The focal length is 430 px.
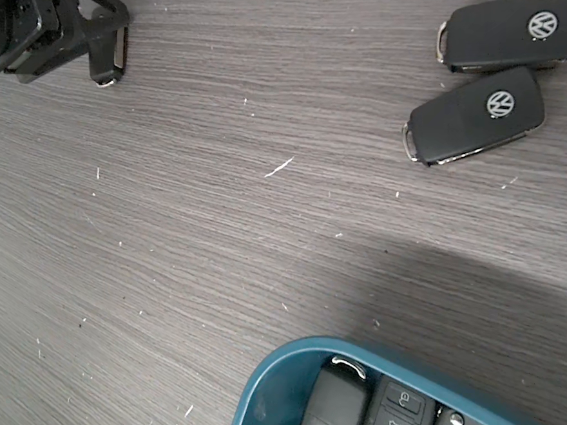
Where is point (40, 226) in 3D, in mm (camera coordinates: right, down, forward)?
(-241, 13, 445)

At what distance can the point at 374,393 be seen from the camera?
8.95 inches

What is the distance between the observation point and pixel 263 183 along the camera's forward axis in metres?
0.304

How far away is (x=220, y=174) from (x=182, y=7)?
5.64 inches

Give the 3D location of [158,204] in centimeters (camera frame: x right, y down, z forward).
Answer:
(-10.1, -0.6, 35.9)

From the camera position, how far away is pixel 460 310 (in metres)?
0.230

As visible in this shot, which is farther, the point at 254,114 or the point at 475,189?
the point at 254,114

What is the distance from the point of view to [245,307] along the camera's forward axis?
304 mm

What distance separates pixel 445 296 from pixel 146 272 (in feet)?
0.772

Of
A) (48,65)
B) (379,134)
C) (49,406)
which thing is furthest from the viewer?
(49,406)

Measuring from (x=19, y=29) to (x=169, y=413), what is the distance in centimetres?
27.1

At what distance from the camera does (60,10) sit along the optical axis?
299 millimetres

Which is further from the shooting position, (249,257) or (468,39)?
(249,257)

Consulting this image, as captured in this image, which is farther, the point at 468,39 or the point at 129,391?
the point at 129,391

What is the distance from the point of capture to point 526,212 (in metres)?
0.216

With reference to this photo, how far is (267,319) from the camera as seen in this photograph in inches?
11.57

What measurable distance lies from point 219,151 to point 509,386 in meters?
0.234

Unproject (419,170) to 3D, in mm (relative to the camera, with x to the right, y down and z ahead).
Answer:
(79, -22, 247)

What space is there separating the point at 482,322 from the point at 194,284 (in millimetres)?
202

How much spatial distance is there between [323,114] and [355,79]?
0.097 feet

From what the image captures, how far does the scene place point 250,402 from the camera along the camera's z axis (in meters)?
0.210

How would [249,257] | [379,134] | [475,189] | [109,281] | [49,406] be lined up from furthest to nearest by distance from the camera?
[49,406], [109,281], [249,257], [379,134], [475,189]

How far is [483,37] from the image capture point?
21.9 cm
